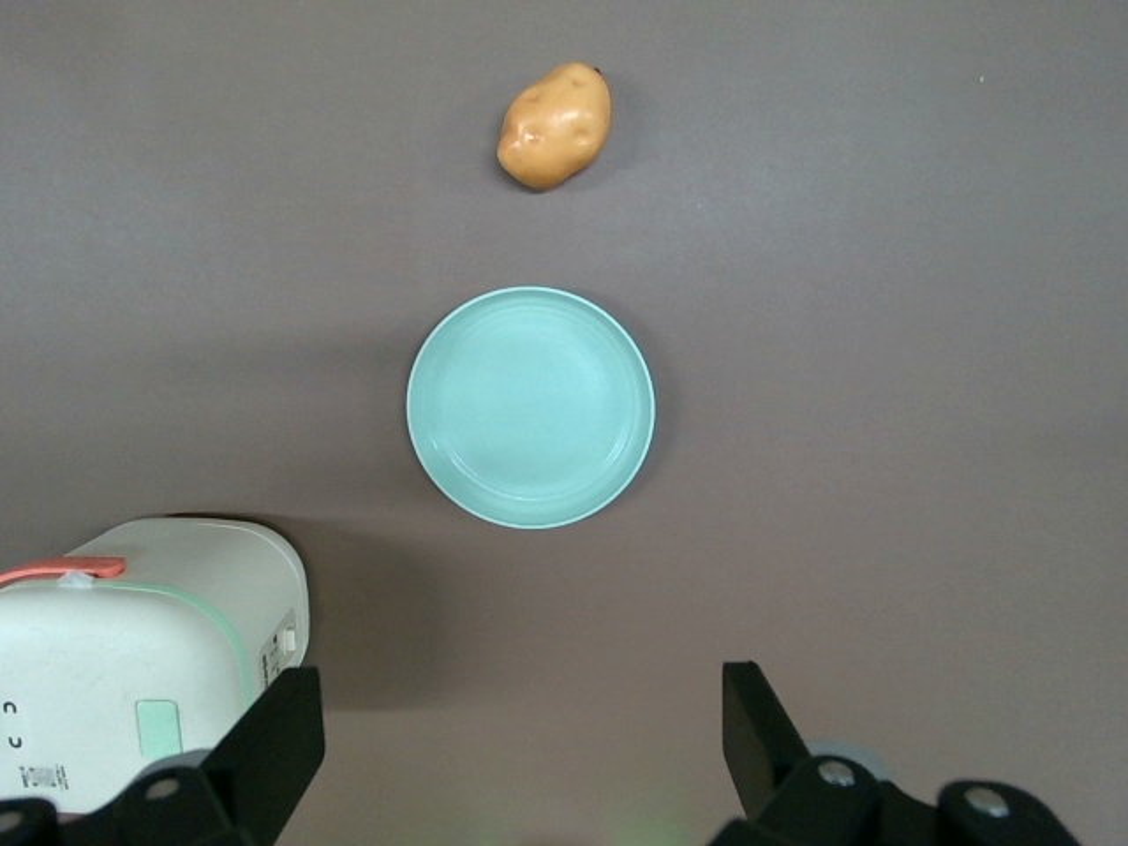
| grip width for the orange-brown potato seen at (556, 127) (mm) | 94 |
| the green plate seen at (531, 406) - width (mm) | 203 |
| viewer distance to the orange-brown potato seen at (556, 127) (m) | 0.478 |
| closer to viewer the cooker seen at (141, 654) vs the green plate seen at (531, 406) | cooker |
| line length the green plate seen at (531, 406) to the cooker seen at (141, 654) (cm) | 32.0 |
